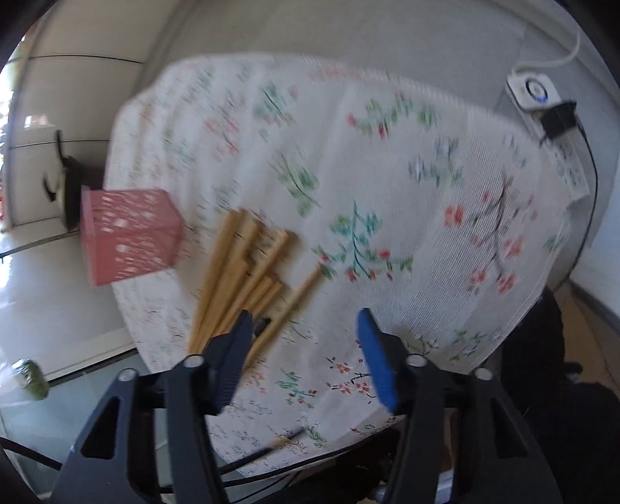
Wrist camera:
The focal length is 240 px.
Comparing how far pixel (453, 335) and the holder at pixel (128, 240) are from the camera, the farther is the holder at pixel (128, 240).
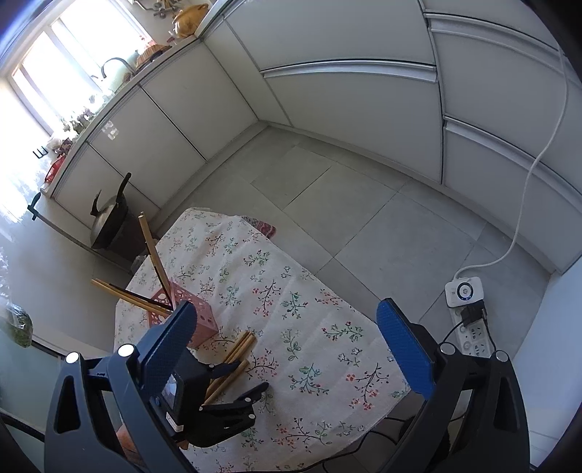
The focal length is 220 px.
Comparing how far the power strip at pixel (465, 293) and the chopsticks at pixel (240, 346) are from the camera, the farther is the power strip.
